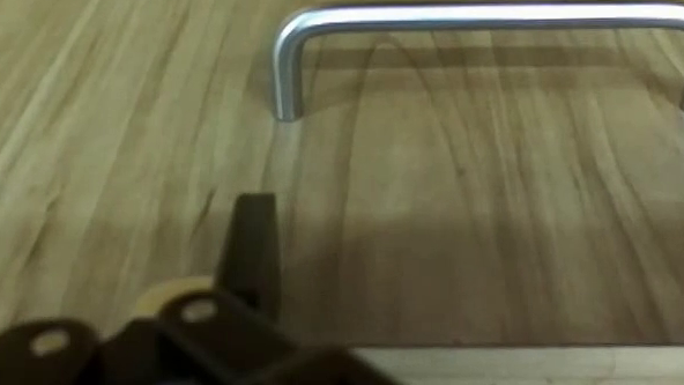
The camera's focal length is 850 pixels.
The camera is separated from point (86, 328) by 11.3 cm.
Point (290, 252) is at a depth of 19.1 cm.
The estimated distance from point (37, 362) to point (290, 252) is 9.0 cm.
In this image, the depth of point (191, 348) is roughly 10.9 cm.
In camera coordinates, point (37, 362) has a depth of 10.5 cm.
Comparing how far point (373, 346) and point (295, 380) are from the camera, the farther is point (373, 346).
